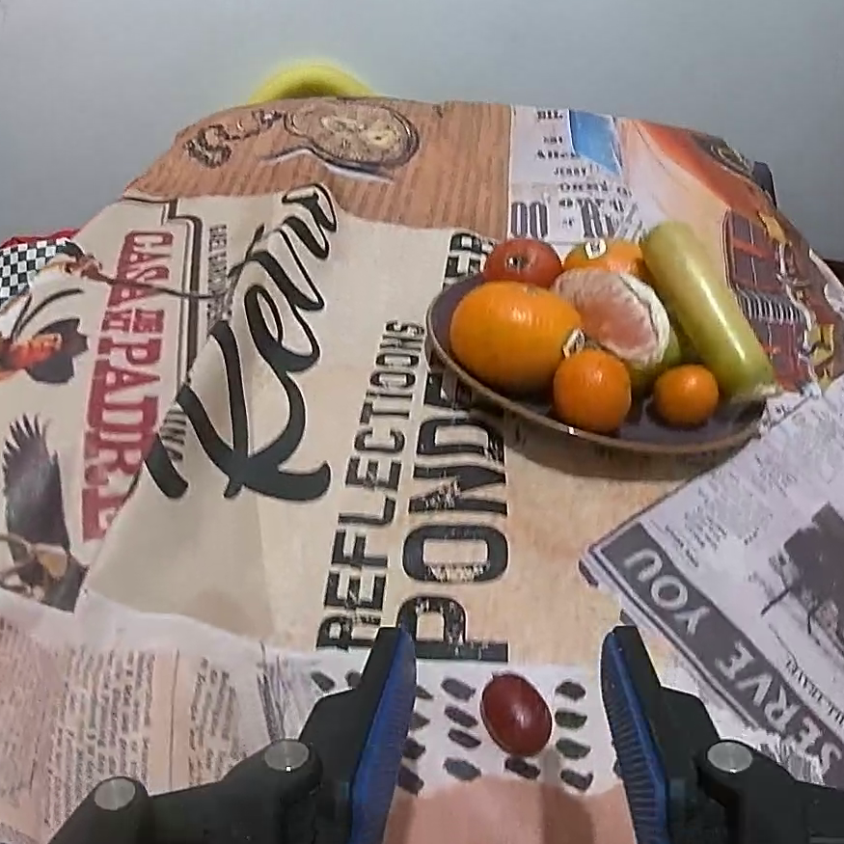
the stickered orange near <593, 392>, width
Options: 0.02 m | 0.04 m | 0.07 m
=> 0.04 m
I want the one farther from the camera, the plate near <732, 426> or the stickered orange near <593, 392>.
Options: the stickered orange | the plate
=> the plate
